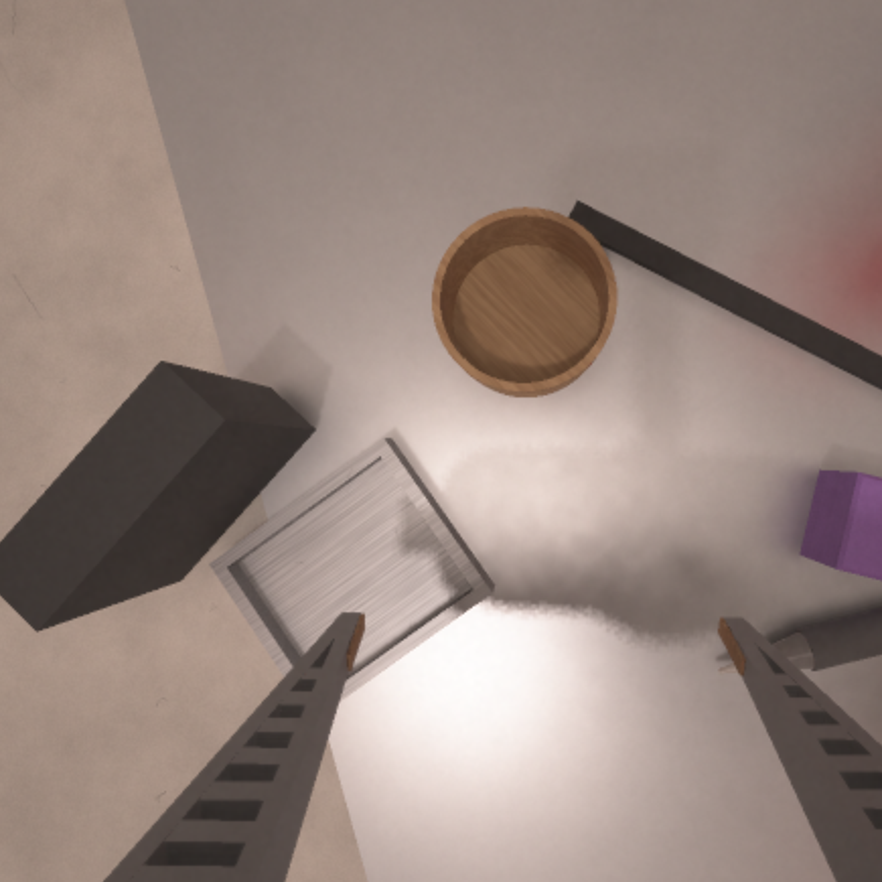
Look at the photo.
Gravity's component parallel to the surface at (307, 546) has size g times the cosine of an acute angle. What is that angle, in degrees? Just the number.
90
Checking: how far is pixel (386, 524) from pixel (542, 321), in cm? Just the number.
9
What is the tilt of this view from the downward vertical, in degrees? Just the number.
9
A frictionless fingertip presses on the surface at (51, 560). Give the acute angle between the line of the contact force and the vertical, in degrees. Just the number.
0
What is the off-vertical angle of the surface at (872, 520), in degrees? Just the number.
90
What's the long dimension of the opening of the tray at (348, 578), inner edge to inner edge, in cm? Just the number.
6
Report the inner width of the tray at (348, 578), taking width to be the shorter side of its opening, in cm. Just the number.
5
